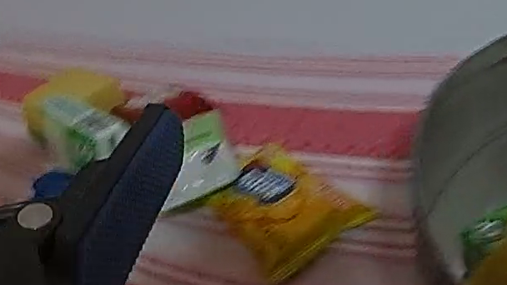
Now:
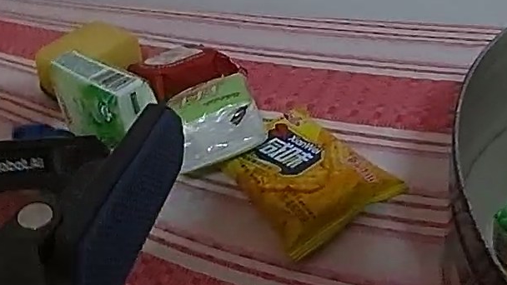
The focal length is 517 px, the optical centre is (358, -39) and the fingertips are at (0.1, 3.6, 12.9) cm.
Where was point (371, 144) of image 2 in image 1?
[342, 175]
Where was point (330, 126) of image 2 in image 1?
[303, 159]
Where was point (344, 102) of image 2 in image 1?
[317, 136]
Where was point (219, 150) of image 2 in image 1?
[197, 187]
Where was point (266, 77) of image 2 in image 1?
[242, 116]
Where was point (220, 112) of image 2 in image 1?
[195, 151]
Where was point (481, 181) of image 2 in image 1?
[449, 204]
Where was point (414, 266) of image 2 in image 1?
out of view
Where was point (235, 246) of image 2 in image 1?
[216, 274]
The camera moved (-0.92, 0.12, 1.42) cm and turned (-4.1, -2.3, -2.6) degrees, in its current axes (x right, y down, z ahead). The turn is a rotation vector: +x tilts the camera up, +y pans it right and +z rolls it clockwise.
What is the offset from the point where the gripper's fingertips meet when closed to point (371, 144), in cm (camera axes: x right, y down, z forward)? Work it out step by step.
In image 1: (342, 175)
Lens distortion: too large to triangulate
Estimated depth: about 27.1 cm
Right of the camera: about 0.7 cm
Down from the camera: about 10.1 cm
From the fingertips = (right, down, depth) - fingertips = (0.7, 10.1, 27.1) - (0.1, 3.6, 12.9) = (0.6, 6.5, 14.2) cm
Between the fingers? no
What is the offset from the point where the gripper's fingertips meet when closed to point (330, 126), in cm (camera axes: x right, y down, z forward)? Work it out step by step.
In image 1: (303, 159)
Lens distortion: too large to triangulate
Estimated depth: about 28.7 cm
Right of the camera: about -1.6 cm
Down from the camera: about 9.5 cm
From the fingertips = (right, down, depth) - fingertips = (-1.6, 9.5, 28.7) - (0.1, 3.6, 12.9) = (-1.7, 5.9, 15.8) cm
Between the fingers? no
